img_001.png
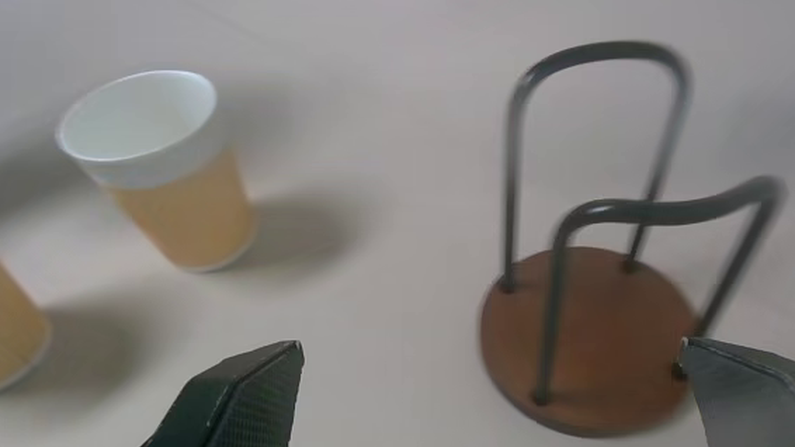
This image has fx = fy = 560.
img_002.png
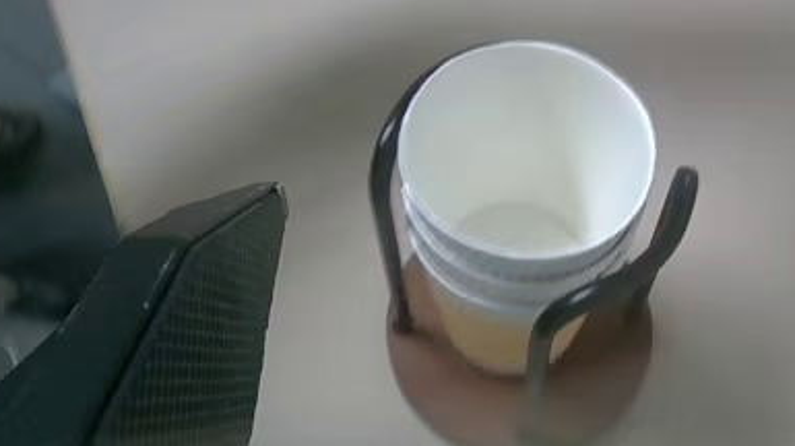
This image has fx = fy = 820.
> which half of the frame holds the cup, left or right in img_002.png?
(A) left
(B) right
B
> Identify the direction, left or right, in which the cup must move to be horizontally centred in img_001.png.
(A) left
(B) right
B
